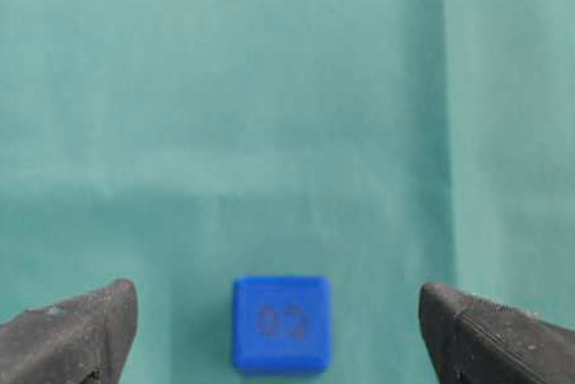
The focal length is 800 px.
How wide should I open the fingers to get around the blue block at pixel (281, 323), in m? Around 0.040 m
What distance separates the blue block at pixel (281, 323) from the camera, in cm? Around 32.1 cm
